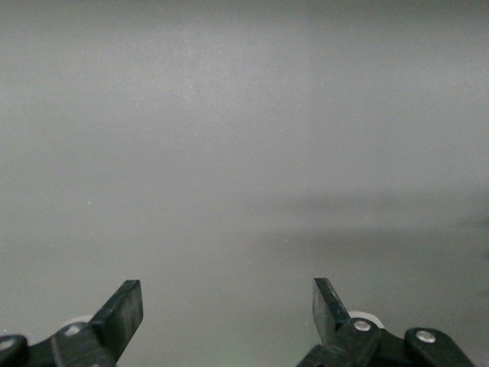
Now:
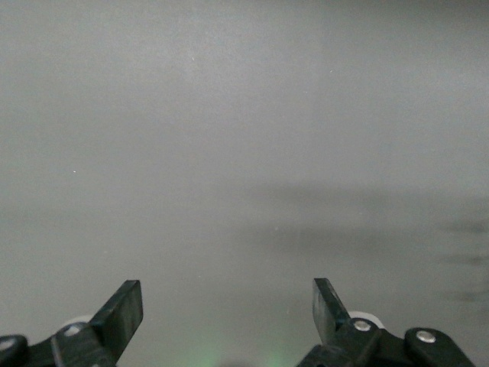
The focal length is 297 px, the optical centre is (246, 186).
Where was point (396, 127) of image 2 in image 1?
[393, 129]
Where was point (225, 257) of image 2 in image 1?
[238, 272]
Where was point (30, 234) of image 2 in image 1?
[54, 265]
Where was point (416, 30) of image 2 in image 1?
[399, 35]
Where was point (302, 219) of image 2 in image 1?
[310, 228]
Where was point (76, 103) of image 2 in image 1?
[87, 139]
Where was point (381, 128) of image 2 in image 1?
[378, 132]
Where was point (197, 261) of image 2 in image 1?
[212, 278]
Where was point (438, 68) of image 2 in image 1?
[427, 68]
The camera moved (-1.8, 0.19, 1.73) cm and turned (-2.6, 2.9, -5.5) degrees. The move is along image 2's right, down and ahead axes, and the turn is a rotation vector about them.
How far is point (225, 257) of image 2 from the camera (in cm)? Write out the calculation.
Same point in image 1: (238, 272)
Lens distortion: small
Without the rotation = (238, 272) rotated by (2.6, -2.9, 5.5) degrees = (216, 256)
Shift in x = 216 - 225 = -9 px, too small to triangulate
Estimated depth ≈ 57.8 cm
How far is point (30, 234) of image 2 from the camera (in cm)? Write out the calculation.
Same point in image 1: (54, 265)
Lens distortion: small
Without the rotation = (54, 265) rotated by (2.6, -2.9, 5.5) degrees = (28, 233)
Shift in x = 28 - 30 = -2 px, too small to triangulate
Estimated depth ≈ 58.5 cm
